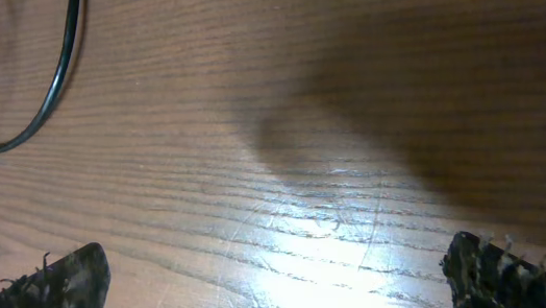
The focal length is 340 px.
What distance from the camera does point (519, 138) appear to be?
0.362 feet

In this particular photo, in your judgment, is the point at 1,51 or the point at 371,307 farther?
the point at 1,51

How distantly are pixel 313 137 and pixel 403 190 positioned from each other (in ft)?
0.129

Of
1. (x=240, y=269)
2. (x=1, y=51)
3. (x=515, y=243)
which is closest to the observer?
(x=515, y=243)

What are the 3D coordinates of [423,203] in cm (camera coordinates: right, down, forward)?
(5.4, 1.8, 12.3)

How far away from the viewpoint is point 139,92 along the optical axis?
16.4cm

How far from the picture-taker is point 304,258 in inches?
5.62

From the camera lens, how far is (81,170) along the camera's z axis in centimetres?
18.5

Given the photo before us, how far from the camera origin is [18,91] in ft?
0.644

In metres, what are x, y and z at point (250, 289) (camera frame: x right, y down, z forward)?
(-0.010, 0.062, 0.154)

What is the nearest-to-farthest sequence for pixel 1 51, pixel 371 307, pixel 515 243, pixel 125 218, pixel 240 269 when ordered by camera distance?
pixel 515 243 < pixel 371 307 < pixel 240 269 < pixel 125 218 < pixel 1 51

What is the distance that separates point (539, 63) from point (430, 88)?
31 mm

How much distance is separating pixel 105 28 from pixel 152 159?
7.0cm

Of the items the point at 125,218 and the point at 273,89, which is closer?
the point at 273,89

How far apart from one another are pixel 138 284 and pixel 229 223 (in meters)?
0.069

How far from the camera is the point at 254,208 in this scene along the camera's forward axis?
148 mm

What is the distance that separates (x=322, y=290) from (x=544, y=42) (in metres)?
0.117

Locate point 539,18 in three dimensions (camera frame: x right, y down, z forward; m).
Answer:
(0.082, -0.042, 0.104)

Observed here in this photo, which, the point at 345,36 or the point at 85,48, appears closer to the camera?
the point at 345,36

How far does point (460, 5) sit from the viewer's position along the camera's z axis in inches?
4.39

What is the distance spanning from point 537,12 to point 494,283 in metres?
0.085

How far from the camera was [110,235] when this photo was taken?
0.599 ft

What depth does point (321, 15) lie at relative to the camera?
0.420ft
